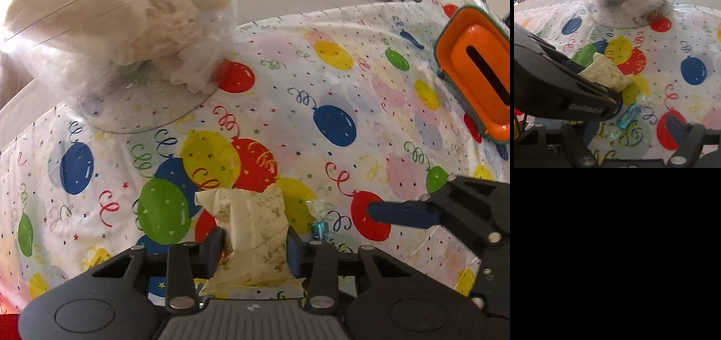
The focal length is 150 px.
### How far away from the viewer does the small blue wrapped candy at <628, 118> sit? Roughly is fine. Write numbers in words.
Eighteen centimetres.

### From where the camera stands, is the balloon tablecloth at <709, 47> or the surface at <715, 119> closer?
The surface at <715, 119>.

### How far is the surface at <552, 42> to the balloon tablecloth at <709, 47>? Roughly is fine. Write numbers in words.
Twenty-nine centimetres.

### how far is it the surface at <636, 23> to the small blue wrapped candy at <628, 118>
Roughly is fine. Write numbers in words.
Sixteen centimetres.

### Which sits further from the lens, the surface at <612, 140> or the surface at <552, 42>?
The surface at <552, 42>.

